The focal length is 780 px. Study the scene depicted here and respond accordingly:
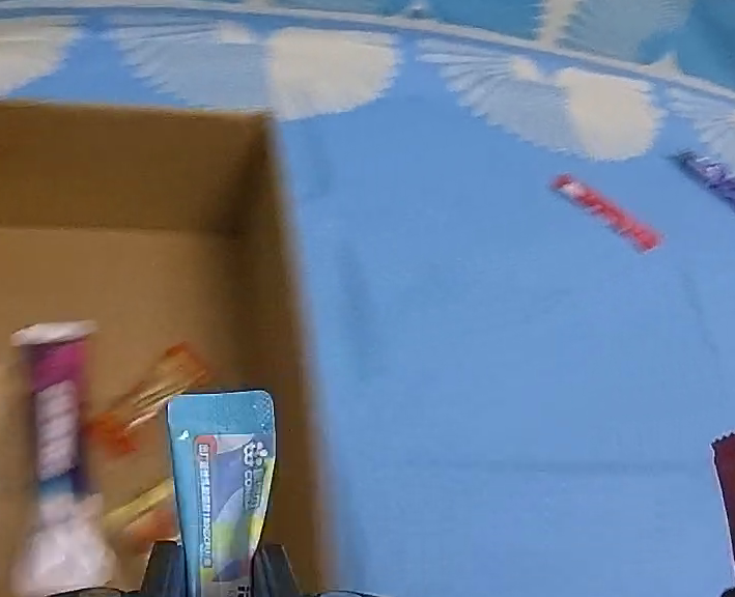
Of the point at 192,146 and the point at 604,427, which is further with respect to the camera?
the point at 604,427

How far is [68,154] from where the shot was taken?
447 millimetres

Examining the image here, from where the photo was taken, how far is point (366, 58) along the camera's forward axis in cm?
72.6

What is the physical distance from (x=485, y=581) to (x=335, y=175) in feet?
1.119

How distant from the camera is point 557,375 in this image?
54.4 cm

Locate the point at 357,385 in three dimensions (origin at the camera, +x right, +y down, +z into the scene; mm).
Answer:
(-6, 56, 499)

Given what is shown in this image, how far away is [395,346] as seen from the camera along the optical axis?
0.527 m

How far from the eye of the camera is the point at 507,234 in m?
0.626

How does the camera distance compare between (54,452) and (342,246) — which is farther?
(342,246)

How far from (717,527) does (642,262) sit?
24.3 centimetres

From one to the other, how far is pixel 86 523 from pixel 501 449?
0.267 meters

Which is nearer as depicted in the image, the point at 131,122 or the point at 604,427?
the point at 131,122

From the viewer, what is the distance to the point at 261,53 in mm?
703

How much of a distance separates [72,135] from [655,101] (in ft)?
2.121

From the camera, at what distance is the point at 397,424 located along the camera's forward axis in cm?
48.8

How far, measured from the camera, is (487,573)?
1.429ft

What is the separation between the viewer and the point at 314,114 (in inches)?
26.32

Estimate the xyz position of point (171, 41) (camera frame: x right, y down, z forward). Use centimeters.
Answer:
(-17.6, -24.5, 68.4)

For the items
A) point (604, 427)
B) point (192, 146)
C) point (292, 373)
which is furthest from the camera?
point (604, 427)

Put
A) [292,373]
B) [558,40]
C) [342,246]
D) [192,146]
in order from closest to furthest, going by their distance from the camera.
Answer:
[292,373], [192,146], [342,246], [558,40]

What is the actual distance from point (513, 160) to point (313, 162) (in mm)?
189

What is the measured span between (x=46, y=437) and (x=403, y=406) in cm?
22.7

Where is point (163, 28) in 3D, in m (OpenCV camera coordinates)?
(-0.185, -0.261, 0.686)
